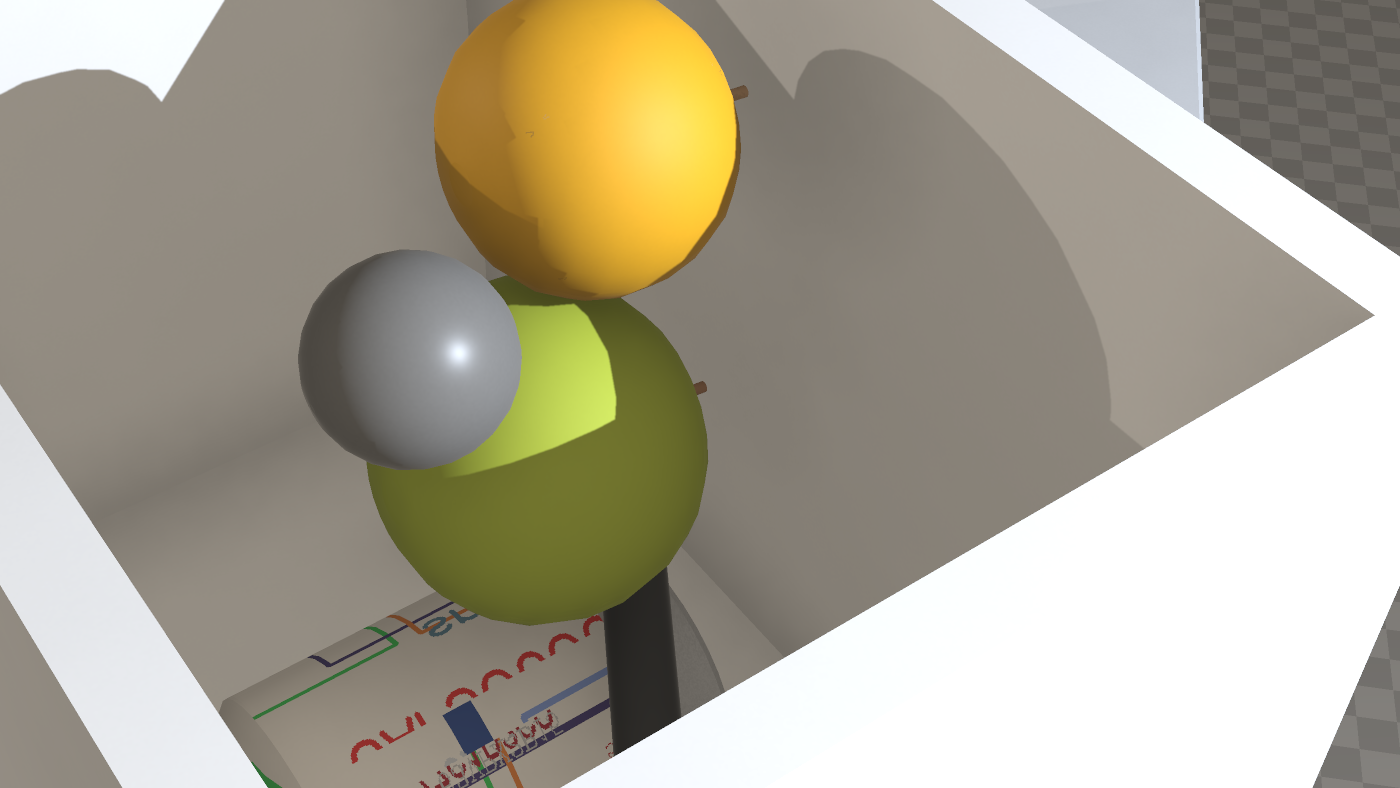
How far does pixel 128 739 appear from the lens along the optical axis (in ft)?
0.76

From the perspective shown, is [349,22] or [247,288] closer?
[349,22]

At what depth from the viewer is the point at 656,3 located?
36.6cm

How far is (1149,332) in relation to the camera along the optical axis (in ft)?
1.10

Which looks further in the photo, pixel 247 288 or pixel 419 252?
pixel 247 288

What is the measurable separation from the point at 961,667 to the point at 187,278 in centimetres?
32.2

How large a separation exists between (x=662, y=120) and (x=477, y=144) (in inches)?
1.35

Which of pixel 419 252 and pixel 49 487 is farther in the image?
pixel 419 252

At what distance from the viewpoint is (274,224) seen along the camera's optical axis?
516 millimetres

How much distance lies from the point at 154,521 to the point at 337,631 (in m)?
0.07

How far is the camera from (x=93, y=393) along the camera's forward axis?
0.51 m

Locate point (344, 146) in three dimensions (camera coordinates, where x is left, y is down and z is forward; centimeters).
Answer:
(9.4, -6.6, 51.5)

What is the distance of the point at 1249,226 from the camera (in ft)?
1.00

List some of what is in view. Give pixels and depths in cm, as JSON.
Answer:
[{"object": "ball", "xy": [409, 359], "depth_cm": 33.2}]

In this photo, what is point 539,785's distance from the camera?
41.2cm

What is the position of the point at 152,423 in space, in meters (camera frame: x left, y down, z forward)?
(0.150, 0.008, 0.532)

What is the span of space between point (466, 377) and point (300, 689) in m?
0.11

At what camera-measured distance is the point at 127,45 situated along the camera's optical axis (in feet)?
1.50
